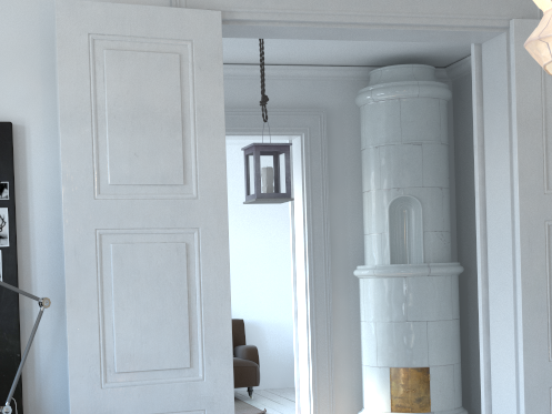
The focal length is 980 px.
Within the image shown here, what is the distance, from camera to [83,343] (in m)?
3.65

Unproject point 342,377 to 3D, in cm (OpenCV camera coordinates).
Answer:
(50, 127, 726)

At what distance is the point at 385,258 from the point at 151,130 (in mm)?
3418

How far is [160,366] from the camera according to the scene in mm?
3763

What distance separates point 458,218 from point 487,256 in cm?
300

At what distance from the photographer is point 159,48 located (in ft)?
12.7

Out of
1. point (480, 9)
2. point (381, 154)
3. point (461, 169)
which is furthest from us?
point (461, 169)

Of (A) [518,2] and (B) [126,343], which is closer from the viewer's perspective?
(B) [126,343]

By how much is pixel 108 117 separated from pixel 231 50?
3.05 m

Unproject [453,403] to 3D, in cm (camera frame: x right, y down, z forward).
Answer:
(124, 137, 686)

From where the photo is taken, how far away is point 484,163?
464 cm

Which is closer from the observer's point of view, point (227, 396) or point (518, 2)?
point (227, 396)

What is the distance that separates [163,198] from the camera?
3829mm

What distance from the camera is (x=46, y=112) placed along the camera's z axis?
385 centimetres

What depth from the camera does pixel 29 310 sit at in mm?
3764

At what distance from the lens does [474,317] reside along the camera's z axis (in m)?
7.31

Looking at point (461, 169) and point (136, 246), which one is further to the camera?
point (461, 169)

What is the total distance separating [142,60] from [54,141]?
0.46m

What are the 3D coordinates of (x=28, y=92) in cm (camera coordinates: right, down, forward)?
(-96, -44, 383)

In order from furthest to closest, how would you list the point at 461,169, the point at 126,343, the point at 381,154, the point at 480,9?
the point at 461,169
the point at 381,154
the point at 480,9
the point at 126,343

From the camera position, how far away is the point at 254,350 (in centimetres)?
1037

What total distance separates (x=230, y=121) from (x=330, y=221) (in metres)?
1.04

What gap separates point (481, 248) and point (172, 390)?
167 cm
